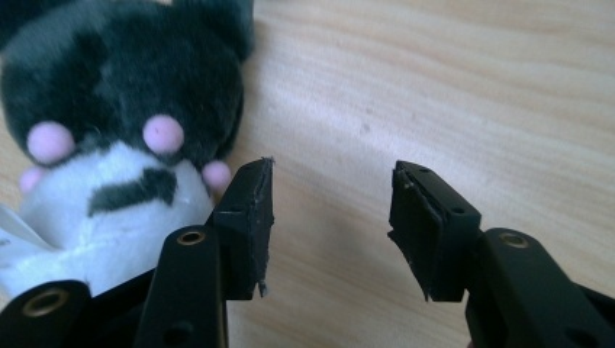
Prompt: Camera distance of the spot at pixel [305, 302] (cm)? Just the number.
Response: 12

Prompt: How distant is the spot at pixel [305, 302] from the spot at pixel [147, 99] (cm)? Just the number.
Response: 9

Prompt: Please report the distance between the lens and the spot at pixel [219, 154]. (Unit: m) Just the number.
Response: 0.09

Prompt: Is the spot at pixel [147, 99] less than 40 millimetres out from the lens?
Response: No.

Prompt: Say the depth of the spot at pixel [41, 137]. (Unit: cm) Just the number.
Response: 8

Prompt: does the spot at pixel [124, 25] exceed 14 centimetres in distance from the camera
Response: No.

